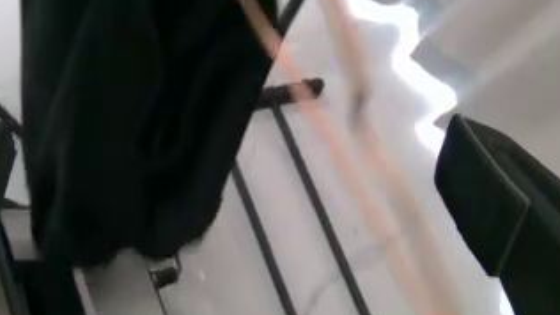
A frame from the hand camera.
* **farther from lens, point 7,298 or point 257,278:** point 257,278
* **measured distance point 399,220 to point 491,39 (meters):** 0.43
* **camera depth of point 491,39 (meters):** 1.29
